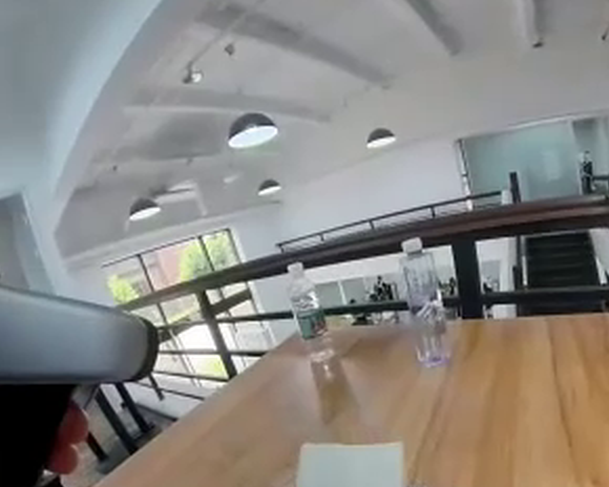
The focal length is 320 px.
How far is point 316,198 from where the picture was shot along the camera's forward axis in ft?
22.601

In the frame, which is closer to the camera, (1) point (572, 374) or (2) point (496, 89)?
(1) point (572, 374)

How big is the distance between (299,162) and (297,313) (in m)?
6.373

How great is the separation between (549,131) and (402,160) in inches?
104.69

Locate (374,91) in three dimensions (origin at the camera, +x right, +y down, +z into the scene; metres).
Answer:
(1.140, -2.695, 5.537)

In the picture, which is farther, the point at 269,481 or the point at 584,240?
the point at 584,240

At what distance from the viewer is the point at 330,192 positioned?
6.676 m

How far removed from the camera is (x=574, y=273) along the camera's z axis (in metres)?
3.596

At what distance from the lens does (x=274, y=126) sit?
3164 mm

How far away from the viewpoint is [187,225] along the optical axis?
602.6 cm

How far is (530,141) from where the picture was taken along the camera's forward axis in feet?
16.128

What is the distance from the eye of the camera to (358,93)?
18.172ft

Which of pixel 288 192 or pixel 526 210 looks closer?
pixel 526 210

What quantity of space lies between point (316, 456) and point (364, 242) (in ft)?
2.753

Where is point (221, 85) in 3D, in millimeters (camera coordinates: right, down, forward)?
(-1113, -2138, 4320)

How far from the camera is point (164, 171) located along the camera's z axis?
18.242ft

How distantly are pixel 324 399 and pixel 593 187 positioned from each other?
18.838 ft

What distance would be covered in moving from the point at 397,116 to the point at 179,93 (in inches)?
138.49

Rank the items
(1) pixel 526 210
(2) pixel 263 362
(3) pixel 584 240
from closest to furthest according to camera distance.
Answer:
(1) pixel 526 210 < (2) pixel 263 362 < (3) pixel 584 240

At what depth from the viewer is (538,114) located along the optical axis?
15.182 feet

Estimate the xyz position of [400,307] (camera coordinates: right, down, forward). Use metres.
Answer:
(0.284, 0.183, 0.905)

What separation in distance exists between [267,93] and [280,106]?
1.123 ft

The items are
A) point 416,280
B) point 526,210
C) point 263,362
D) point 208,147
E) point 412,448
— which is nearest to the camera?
point 412,448
